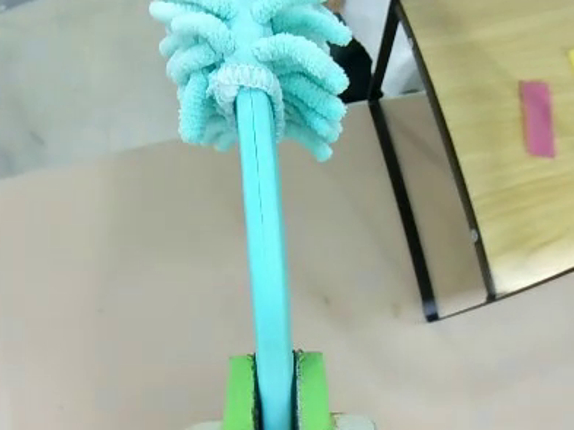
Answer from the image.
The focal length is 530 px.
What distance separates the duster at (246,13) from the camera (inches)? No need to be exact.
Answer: 6
